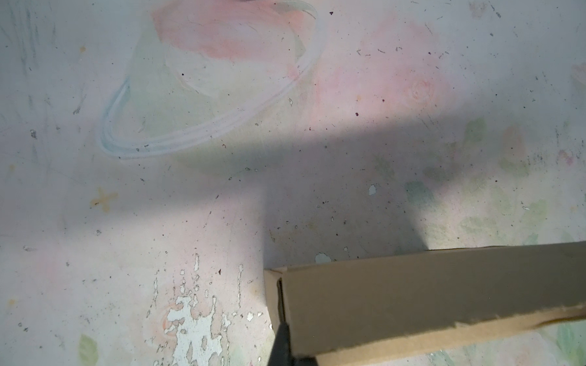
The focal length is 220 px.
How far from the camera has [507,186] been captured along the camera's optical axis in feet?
1.010

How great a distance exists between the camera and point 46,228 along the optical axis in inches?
8.07

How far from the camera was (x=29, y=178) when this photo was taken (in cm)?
20.9

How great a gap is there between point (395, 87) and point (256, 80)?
0.177 meters

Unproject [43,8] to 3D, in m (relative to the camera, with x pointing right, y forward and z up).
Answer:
(-0.250, 0.236, 0.163)

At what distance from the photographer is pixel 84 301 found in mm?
201

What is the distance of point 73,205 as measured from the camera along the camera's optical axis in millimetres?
212

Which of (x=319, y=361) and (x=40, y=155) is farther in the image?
(x=40, y=155)

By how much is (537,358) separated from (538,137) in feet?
0.931

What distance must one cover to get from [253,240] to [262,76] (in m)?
0.176

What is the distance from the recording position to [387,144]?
0.929 ft

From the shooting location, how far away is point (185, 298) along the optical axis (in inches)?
8.53

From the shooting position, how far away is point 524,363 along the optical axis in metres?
0.277

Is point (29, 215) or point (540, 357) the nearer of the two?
point (29, 215)

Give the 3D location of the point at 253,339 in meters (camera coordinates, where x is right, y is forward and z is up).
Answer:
(-0.042, 0.222, -0.157)

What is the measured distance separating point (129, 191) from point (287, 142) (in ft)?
0.561

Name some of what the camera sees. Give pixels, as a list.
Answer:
- box (426, 296)

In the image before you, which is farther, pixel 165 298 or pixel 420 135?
pixel 420 135
